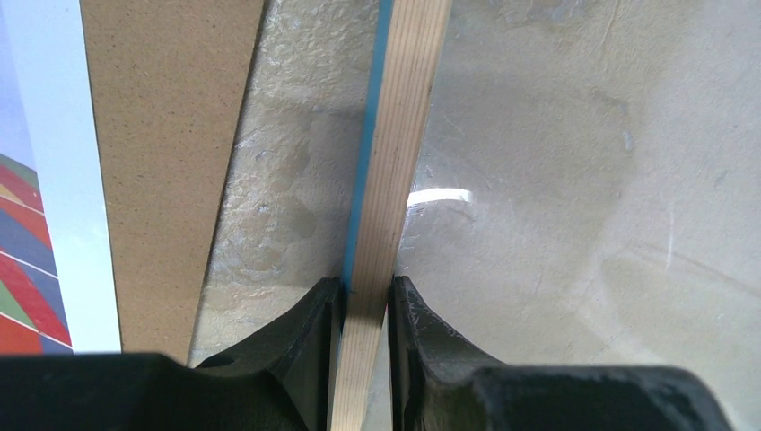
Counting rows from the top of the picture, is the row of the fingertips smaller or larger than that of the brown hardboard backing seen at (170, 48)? Larger.
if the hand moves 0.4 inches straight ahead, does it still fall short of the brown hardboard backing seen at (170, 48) Yes.
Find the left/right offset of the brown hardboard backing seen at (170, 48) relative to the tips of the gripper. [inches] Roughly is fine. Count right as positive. -2
